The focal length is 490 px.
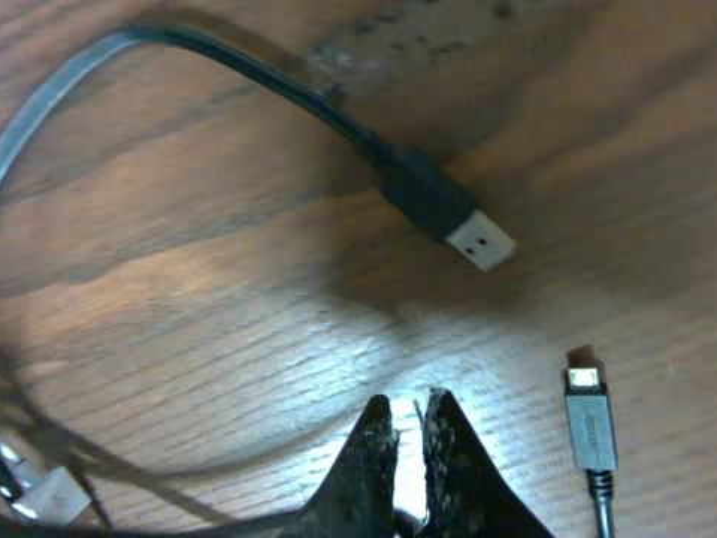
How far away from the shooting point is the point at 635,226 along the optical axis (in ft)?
0.377

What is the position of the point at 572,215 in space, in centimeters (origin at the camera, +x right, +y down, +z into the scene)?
(5.4, -1.3, 11.7)

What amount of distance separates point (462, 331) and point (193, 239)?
0.076 metres

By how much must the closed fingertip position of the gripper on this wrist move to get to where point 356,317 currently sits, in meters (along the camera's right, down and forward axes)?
(-0.008, -0.021, 0.035)

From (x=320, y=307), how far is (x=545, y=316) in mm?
59

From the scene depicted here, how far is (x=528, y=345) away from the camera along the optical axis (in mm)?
124

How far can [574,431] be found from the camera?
12.3cm

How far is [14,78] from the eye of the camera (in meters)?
0.134

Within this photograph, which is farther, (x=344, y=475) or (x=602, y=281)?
(x=602, y=281)

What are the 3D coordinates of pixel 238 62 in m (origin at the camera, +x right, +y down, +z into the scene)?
(-0.030, -0.052, 0.124)

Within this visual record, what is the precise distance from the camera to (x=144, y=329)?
0.140 meters

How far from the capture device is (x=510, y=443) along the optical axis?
5.07 inches

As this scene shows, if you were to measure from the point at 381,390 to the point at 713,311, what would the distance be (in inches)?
3.47

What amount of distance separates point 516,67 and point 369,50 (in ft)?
0.118

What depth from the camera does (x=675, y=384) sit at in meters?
0.120

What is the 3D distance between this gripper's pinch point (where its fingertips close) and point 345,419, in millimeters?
42

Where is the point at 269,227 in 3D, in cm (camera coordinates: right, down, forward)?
(-2.3, -1.1, 13.0)

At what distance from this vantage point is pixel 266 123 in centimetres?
12.6

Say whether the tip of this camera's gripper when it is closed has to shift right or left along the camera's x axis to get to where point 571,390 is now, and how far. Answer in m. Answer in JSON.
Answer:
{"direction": "right", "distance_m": 0.048}

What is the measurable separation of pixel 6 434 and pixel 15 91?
3.88 inches

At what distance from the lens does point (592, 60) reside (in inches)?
4.36

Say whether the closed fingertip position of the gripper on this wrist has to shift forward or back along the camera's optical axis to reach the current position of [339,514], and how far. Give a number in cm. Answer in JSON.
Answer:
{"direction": "back", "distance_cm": 3.9}

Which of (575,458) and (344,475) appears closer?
(344,475)

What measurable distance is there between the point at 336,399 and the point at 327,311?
0.082 feet

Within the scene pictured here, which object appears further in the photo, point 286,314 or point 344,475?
point 286,314
